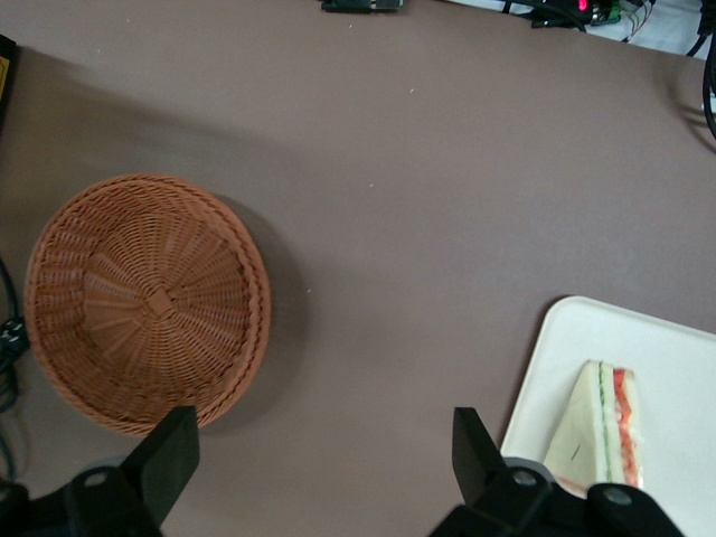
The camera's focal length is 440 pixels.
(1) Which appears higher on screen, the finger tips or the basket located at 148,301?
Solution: The basket located at 148,301
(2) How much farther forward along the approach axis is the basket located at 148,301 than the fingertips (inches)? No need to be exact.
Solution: 14 in
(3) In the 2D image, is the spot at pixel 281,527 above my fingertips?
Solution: No
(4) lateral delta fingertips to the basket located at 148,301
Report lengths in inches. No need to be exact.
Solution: Left: 9 in
